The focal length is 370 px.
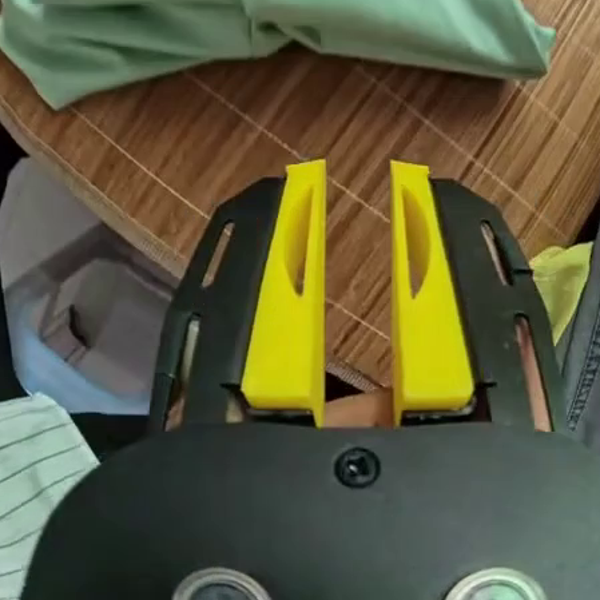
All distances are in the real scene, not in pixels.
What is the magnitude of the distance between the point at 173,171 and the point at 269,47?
0.340 ft

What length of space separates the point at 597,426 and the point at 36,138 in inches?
19.87

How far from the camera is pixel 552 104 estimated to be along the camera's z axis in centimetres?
20.7

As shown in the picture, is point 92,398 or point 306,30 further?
point 92,398

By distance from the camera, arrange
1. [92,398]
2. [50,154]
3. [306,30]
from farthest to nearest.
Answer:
[92,398] > [50,154] > [306,30]

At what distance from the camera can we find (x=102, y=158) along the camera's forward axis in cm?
23.3

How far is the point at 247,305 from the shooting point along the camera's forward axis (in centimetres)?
8.1

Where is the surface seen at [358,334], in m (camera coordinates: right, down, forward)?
(0.042, 0.026, 0.274)

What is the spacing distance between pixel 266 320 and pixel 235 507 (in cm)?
3.7

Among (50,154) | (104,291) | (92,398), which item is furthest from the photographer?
(104,291)

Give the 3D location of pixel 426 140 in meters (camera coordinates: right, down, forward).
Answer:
(0.085, -0.104, 0.222)

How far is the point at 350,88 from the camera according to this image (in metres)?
0.211

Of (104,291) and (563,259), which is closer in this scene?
(563,259)

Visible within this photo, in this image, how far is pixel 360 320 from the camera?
269mm

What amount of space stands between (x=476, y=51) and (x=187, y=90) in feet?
0.617

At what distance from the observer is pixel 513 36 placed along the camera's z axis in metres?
0.155

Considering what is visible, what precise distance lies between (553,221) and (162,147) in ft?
0.970

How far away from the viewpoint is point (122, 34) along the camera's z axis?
7.37 inches

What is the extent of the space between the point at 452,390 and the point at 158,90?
24.8 cm

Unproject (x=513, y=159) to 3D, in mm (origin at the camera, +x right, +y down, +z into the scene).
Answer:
(155, -95, 225)

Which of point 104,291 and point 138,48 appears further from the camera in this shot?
point 104,291

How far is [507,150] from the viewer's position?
222mm

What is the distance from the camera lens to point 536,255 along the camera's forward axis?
0.818 ft
